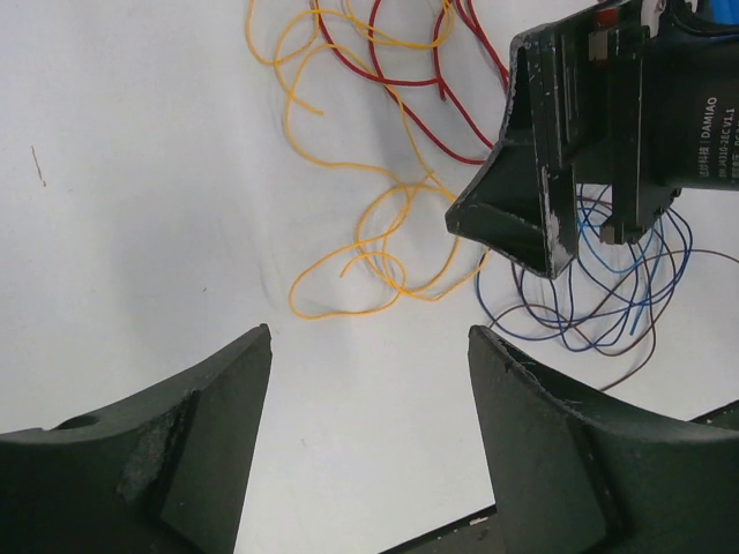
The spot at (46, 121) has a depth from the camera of 10.8 in.
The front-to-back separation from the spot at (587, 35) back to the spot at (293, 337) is 6.0 in.
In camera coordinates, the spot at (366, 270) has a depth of 12.8 in.
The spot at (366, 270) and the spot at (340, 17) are 7.3 in apart.
